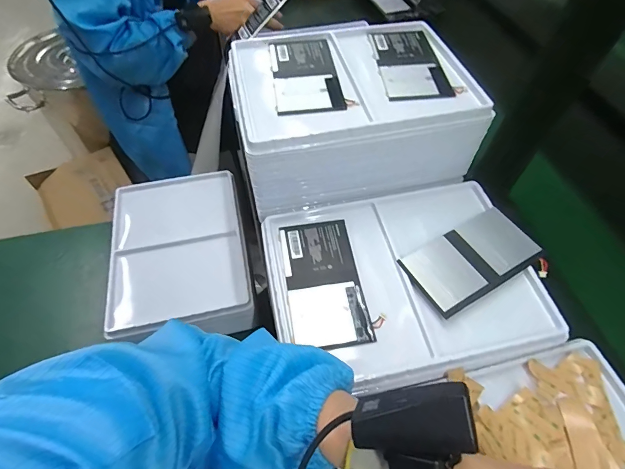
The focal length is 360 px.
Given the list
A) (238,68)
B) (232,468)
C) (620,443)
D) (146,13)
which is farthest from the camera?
(146,13)

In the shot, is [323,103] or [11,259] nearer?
[323,103]

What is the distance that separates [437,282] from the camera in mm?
449

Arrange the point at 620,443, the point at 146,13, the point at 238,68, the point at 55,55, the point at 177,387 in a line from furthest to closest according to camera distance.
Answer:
the point at 55,55, the point at 146,13, the point at 238,68, the point at 620,443, the point at 177,387

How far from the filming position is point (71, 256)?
0.805 metres

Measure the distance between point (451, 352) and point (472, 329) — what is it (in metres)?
0.041

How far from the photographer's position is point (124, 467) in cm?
21.4

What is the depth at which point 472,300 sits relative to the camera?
0.439 metres

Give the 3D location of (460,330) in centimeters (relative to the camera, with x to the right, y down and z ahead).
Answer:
(17.0, 11.0, 41.7)

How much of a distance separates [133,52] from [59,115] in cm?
76.8

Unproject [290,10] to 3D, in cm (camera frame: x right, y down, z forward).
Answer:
(-6.2, -64.7, 105.2)

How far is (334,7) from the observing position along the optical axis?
1054 mm

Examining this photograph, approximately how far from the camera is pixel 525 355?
1.385ft

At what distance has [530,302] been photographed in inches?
17.16

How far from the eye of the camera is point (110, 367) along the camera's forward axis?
25.9 cm

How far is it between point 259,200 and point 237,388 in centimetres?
29.1

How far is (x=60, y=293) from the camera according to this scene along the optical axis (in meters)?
0.786

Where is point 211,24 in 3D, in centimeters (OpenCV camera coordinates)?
(-21.4, -44.4, 77.1)

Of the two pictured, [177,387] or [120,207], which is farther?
[120,207]

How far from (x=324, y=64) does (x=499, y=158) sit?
0.937ft

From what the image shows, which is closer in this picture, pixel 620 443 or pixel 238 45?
pixel 620 443

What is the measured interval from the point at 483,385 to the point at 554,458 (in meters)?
0.086

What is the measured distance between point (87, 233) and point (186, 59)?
45.2 cm
